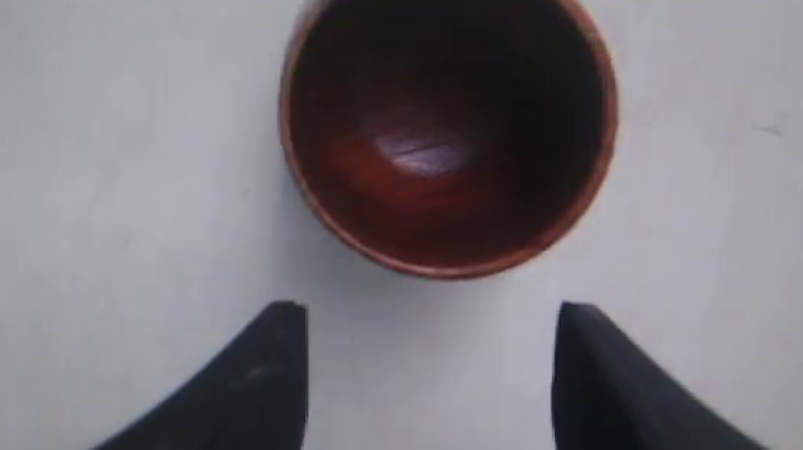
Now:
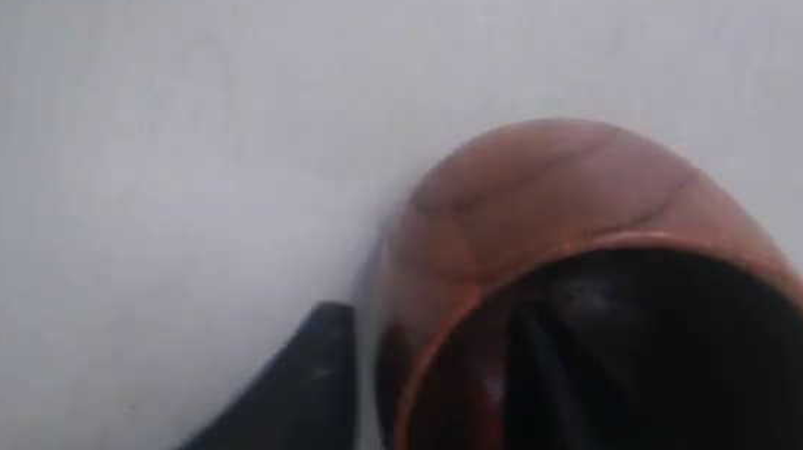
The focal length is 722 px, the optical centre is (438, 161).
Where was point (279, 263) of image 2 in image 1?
[231, 105]
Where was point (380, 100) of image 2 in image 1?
out of view
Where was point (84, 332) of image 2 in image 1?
[82, 181]
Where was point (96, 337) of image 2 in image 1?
[92, 185]
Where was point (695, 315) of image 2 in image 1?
[538, 70]
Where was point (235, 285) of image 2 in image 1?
[198, 128]
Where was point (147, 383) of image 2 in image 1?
[139, 219]
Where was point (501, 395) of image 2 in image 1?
[413, 173]
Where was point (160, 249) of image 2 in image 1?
[134, 105]
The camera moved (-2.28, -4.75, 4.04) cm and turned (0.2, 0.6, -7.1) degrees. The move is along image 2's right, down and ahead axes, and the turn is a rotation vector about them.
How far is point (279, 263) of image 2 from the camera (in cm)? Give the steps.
Match in image 1: (231, 105)
Lens distortion: small
With the camera's turn undone = (231, 105) rotated by (-0.2, -0.6, 7.1) degrees = (231, 82)
Disparity in y = 82 − 263 = -181 px
Pixels from centre = 82 − 161 = -79 px
Depth = (focal length × move down − pixels from centre × move ahead) / disparity = (722 × (-4.75) − (-79) × 4.04) / (-181) = (-3429.5 − (-319.16)) / (-181) = -3110.34 / (-181) = 17.2 cm
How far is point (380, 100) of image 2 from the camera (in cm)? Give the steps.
Match in image 1: out of view, so can't triangulate
Depth ≈ 16.4 cm
